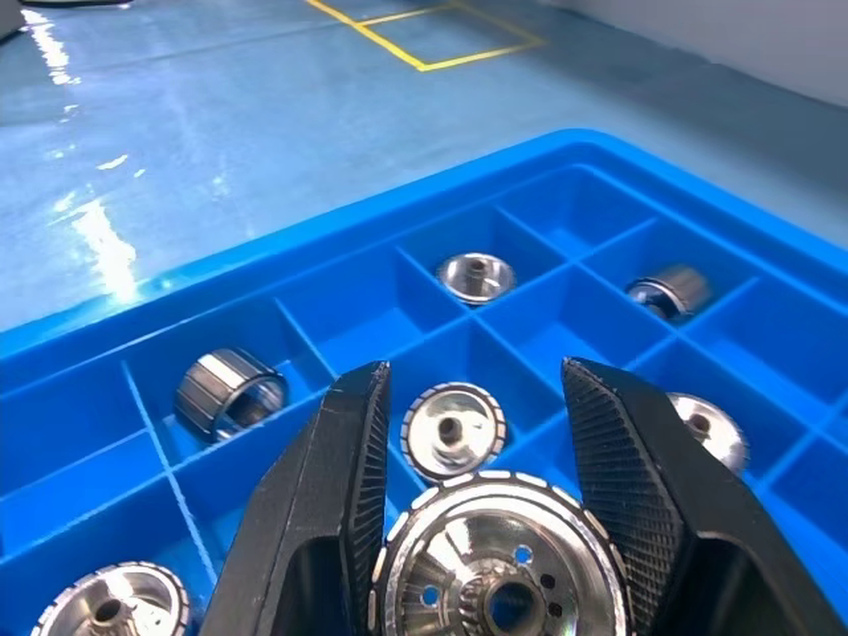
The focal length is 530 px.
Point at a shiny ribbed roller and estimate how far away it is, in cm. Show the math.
Position in the image: (497, 563)
Edges: (383, 553), (618, 553)
Span in the image = 618 - 383 = 235 px
Physical span ~ 3.2 cm
Distance = focal length * physical span / span in the image = 530 * 3.2 / 235 = 7.2 cm
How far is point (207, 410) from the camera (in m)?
0.175
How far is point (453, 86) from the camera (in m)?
0.472
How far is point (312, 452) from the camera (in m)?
0.071
